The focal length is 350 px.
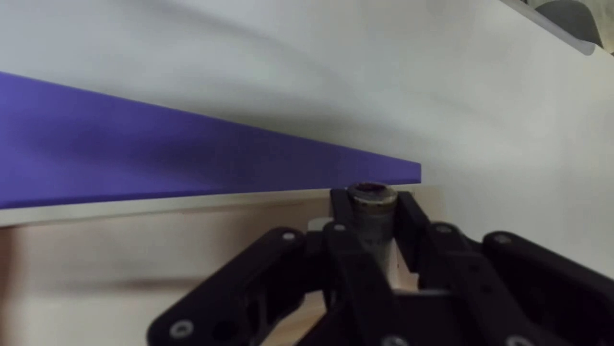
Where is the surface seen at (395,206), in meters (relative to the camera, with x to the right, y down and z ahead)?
(0.037, 0.014, 0.152)

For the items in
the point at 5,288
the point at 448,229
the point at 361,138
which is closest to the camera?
the point at 448,229

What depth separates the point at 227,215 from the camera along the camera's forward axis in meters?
0.210

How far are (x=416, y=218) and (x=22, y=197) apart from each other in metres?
0.176

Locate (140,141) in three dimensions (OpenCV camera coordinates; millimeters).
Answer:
(-92, -18, 192)

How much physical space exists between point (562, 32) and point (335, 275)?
591 millimetres

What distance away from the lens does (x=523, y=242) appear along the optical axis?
0.384 ft

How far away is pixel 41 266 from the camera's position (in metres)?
0.161

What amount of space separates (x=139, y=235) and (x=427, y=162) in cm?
24.2

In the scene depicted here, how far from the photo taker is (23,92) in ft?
0.552

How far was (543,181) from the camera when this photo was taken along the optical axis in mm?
435

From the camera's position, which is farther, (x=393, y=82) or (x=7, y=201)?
(x=393, y=82)

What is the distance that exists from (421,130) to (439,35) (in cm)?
11.0

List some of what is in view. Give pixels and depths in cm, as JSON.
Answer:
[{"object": "vial", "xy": [376, 224], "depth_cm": 14.7}]

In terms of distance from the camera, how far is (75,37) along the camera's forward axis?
0.184 m

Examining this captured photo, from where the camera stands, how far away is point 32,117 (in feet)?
0.554

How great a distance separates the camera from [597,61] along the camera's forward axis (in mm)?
579

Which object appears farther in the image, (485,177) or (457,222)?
(485,177)
